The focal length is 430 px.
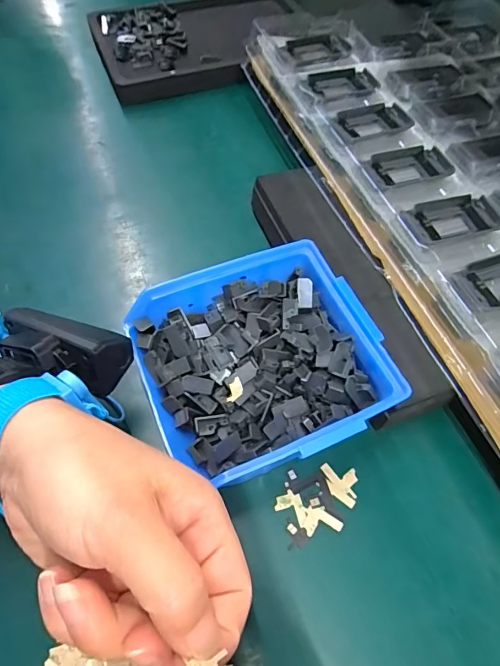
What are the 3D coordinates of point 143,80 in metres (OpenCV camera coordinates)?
(-0.109, -0.260, 0.437)

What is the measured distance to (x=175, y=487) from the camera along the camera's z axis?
6.48 inches

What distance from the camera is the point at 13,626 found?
0.726ft

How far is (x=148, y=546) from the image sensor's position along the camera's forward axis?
140mm

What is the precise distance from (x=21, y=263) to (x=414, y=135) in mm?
341

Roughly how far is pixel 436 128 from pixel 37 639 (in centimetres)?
45.6

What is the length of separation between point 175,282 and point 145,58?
0.343 metres

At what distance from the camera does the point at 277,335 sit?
0.885 ft

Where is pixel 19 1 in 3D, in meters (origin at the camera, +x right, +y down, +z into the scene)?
(-0.288, -0.413, 0.531)

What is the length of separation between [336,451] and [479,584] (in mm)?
104

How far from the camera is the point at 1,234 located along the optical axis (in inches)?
13.81

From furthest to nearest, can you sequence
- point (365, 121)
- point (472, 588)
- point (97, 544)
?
1. point (365, 121)
2. point (472, 588)
3. point (97, 544)

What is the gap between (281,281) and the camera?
0.288 m

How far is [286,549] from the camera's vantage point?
247 mm

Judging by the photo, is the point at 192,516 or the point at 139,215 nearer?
the point at 192,516

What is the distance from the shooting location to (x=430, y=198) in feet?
1.051

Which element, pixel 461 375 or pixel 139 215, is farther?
pixel 139 215

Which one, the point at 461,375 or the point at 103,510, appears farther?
the point at 461,375

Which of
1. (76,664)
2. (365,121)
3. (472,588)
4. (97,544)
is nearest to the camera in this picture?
(97,544)

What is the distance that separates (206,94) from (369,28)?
18.2cm

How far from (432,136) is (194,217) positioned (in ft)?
0.712

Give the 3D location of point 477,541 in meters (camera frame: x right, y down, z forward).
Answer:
(0.135, 0.124, 0.252)

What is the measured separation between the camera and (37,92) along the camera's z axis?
447 millimetres
